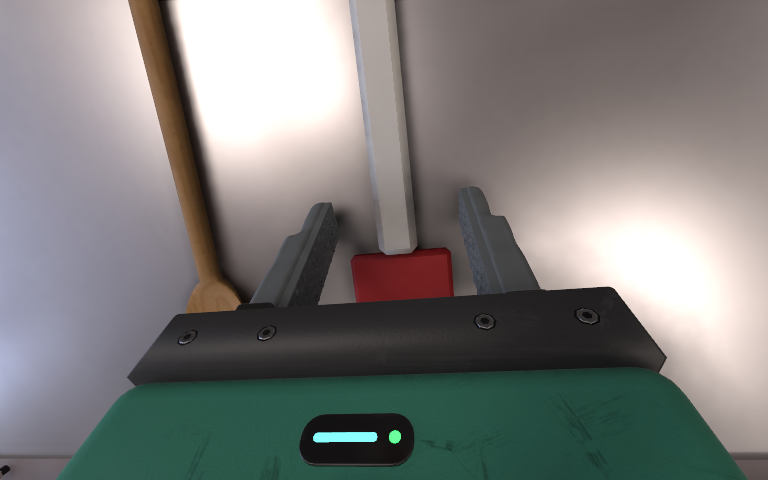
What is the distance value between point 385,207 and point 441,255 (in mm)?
38

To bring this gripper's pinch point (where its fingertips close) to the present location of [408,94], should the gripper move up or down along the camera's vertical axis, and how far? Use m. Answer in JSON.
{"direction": "up", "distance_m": 0.057}

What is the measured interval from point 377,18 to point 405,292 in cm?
13.0

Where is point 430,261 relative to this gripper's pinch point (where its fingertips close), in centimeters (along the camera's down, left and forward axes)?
(2.5, -1.8, 0.5)

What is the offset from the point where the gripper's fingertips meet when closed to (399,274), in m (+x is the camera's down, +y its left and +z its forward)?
(0.033, -0.002, 0.008)

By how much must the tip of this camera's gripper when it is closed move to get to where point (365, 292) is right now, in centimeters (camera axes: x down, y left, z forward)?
(4.3, 1.6, 1.3)

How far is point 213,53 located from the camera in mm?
163

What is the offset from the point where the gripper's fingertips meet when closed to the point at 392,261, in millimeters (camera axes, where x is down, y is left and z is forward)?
(26, 2, 7)

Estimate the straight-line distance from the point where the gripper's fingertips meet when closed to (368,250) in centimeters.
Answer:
2.9

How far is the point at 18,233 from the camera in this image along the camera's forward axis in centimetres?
20.1

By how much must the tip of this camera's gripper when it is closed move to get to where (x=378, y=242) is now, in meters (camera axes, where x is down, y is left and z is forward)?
(0.015, 0.009, 0.005)

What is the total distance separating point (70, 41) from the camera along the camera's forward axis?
0.557 ft

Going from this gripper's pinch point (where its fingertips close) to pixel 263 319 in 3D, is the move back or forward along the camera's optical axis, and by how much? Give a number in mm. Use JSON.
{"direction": "back", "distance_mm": 83}

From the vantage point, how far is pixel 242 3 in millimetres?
157

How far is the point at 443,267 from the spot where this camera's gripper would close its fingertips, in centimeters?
3.8

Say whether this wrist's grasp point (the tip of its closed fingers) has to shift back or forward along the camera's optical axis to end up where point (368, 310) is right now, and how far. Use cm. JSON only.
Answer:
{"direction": "back", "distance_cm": 8.6}

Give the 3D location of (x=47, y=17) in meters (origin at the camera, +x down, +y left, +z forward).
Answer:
(-0.116, 0.175, 0.168)

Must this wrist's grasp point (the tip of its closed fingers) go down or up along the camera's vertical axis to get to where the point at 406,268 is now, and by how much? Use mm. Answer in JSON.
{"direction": "down", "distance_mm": 29}

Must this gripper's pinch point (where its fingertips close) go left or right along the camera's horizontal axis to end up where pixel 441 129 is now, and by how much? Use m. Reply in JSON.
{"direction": "right", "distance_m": 0.022}
